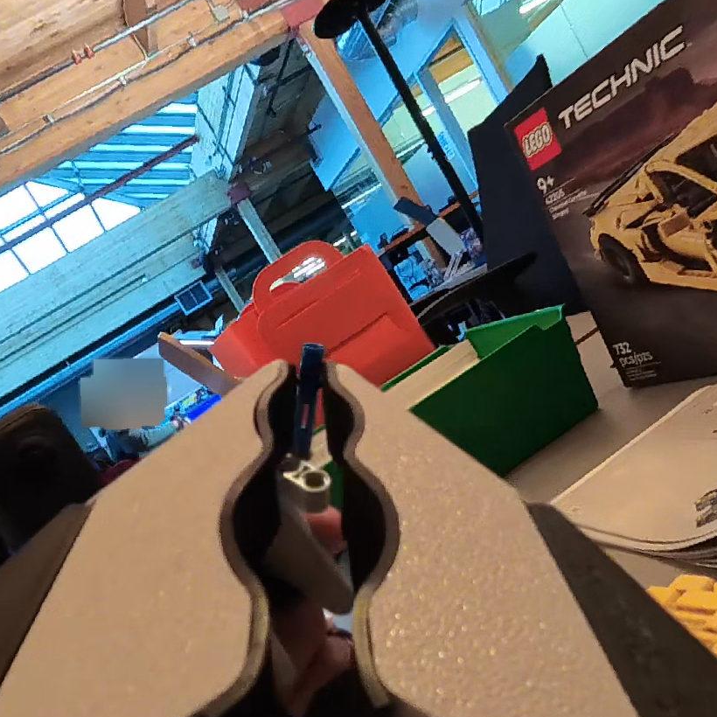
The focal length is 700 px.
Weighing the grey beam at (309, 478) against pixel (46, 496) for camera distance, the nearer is the grey beam at (309, 478).
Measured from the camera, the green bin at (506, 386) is 63 centimeters away.
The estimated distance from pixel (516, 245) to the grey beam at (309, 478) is 147 centimeters.
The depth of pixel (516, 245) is 157 centimeters.
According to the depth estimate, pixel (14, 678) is 7 centimeters from the camera.
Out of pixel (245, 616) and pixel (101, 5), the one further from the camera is pixel (101, 5).
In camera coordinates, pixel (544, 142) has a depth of 63 centimeters.
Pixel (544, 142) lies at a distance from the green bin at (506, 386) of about 20 centimeters.
